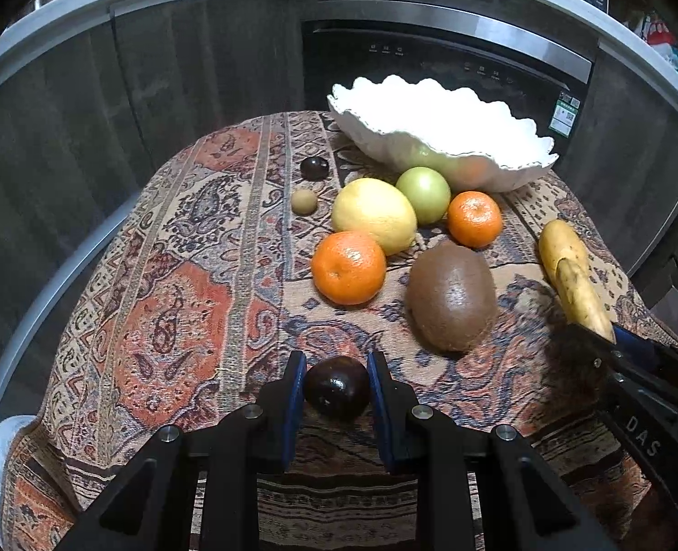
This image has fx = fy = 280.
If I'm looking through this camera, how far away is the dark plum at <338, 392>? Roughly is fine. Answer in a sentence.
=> The depth of the dark plum at <338, 392> is 4 inches.
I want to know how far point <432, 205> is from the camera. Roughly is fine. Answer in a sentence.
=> The distance from the camera to point <432, 205> comes out to 8 inches.
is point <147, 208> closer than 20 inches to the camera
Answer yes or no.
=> Yes
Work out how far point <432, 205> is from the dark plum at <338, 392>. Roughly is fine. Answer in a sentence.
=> Measured in 3D, the distance from point <432, 205> to the dark plum at <338, 392> is 7 inches.
